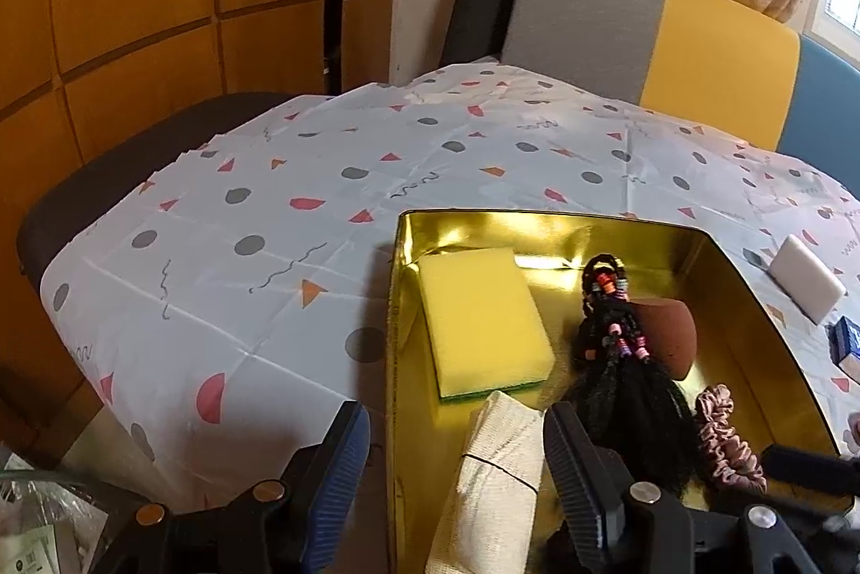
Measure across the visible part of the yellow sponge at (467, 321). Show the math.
Real span ~ 7.1 cm
Endpoints: (428, 329), (536, 309)
Span in the image = sqrt((536 - 428)**2 + (329 - 309)**2) = 110 px
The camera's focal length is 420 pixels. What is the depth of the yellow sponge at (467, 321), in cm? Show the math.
Depth = focal length * real span / span in the image = 420 * 7.1 / 110 = 27.1 cm
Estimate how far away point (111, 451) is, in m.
0.634
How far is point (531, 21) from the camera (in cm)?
90.7
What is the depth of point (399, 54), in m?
1.380
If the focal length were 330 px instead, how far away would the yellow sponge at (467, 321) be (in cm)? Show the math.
Depth = focal length * real span / span in the image = 330 * 7.1 / 110 = 21.3 cm
